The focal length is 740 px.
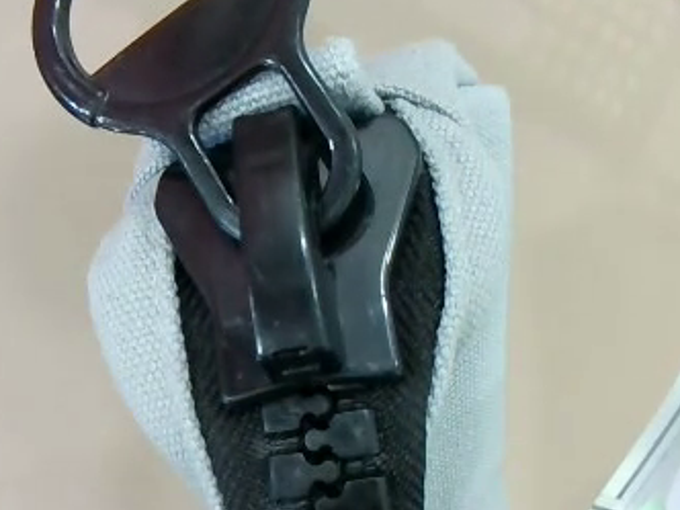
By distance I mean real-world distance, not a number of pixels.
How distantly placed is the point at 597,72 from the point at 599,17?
0.090 feet

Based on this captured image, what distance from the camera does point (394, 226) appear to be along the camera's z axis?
89mm

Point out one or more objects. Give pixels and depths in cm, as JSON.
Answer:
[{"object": "black zipper", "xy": [298, 498], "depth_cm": 8.3}]

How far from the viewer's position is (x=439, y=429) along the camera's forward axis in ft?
0.33

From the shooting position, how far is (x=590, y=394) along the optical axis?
40.1cm

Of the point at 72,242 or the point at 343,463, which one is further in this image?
the point at 72,242

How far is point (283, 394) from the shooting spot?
3.33 inches

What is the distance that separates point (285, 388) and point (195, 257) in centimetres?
1.9

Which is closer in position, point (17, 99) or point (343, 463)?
point (343, 463)

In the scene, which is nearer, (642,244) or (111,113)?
(111,113)

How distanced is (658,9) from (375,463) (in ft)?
1.08

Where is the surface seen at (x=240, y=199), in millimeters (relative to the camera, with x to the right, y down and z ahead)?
(-11, -6, 84)

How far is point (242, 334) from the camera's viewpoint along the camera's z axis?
85mm

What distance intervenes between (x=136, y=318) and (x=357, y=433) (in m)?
0.03

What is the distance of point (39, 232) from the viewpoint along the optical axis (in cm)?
33.7

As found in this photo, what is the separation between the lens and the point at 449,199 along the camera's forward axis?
9.4 centimetres

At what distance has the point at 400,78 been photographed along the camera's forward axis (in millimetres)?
106

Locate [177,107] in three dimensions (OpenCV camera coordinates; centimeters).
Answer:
(-2.0, -1.8, 8.9)
